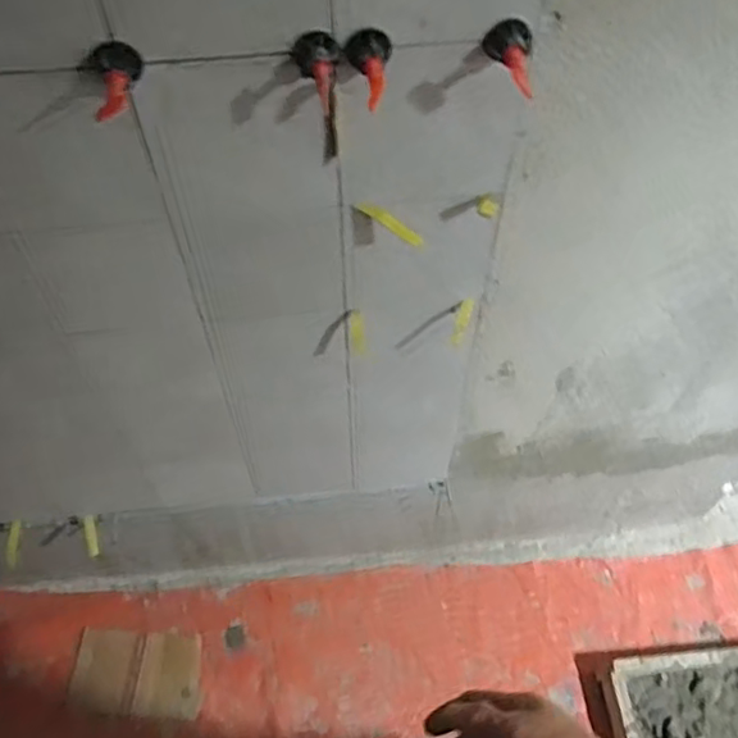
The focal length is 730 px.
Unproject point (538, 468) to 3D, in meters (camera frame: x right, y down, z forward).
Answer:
(0.280, 0.164, 1.207)

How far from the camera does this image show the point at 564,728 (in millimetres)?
453

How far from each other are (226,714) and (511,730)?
1026 millimetres

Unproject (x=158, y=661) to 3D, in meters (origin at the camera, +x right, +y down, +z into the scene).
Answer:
(-0.398, 0.553, 1.383)

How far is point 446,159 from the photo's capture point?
0.623m

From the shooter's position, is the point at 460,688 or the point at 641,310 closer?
the point at 641,310

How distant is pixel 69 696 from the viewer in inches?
52.73

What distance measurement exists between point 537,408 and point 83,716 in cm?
98.4

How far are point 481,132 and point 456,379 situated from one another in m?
0.386

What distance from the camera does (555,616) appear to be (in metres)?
1.443

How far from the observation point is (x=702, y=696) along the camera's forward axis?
1302 millimetres

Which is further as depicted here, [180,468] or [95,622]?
[95,622]

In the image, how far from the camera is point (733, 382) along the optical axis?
3.418 ft

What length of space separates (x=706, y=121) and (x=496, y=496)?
2.555 ft

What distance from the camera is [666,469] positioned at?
1.295m

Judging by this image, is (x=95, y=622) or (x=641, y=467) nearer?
(x=641, y=467)

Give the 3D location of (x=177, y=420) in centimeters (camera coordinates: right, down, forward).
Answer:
(-24.3, 6.6, 93.0)

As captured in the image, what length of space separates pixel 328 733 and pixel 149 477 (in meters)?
0.607

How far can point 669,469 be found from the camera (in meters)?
1.293

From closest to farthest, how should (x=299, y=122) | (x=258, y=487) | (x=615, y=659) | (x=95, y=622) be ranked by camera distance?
(x=299, y=122)
(x=258, y=487)
(x=615, y=659)
(x=95, y=622)

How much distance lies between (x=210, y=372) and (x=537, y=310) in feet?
1.268

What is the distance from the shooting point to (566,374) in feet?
3.233

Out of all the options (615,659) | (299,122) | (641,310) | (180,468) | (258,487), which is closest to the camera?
(299,122)
